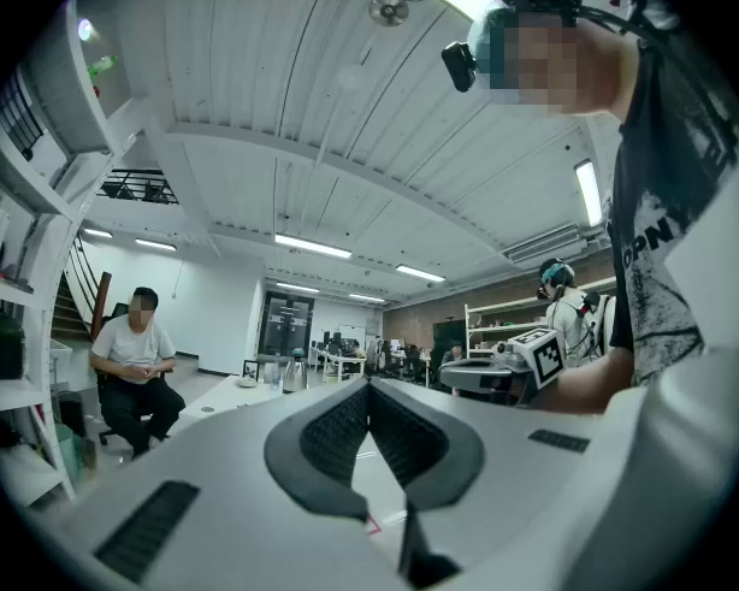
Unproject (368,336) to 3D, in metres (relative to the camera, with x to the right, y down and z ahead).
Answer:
(-0.018, 1.210, 5.287)

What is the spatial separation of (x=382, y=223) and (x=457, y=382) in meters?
2.76

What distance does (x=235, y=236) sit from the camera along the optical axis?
276.6 cm

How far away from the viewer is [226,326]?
3433 mm

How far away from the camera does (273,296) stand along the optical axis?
4.83 m

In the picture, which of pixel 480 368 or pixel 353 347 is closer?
pixel 480 368

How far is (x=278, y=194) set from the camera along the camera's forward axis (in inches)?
82.83

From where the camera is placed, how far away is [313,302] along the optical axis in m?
4.90

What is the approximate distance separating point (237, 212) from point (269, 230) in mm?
639

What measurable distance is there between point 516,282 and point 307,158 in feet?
14.43

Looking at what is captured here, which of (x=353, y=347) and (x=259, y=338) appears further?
(x=259, y=338)

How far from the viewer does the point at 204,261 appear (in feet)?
11.05

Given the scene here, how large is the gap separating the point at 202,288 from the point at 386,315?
214.72 inches

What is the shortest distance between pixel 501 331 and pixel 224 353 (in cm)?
600.5

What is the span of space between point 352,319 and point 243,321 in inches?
110.01

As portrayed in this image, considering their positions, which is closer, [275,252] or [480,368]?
[480,368]

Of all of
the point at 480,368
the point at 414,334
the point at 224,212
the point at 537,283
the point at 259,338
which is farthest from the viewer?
the point at 414,334

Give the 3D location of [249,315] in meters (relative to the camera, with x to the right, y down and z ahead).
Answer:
(-2.747, 0.482, 3.727)

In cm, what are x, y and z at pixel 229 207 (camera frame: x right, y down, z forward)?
(-220.6, -137.6, 226.3)

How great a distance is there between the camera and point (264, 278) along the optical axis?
460.1 cm

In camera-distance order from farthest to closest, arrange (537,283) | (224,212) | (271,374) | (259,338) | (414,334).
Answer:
1. (414,334)
2. (259,338)
3. (537,283)
4. (224,212)
5. (271,374)

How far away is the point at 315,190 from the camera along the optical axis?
2.08m

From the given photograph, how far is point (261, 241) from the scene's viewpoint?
298.3 cm
